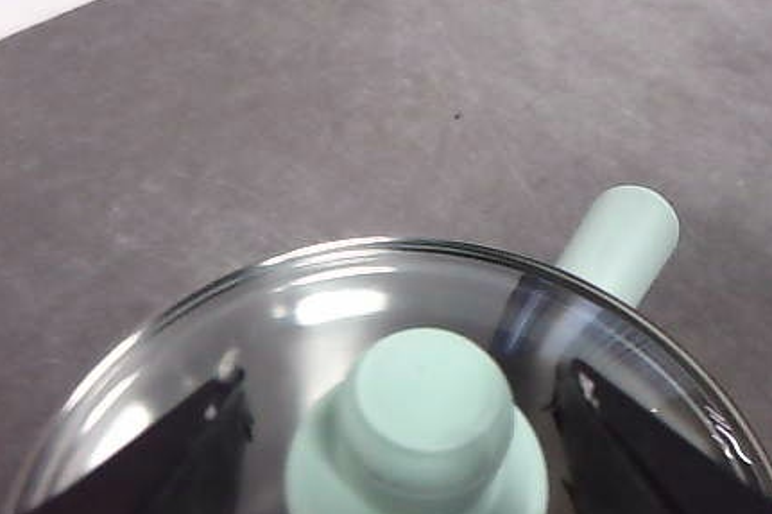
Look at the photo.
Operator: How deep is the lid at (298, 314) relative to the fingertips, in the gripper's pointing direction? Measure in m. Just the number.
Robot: 0.088
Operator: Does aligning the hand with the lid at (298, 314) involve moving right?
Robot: No.
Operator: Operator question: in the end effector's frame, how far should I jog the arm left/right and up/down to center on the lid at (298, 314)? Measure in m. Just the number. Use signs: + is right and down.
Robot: -0.030, 0.036
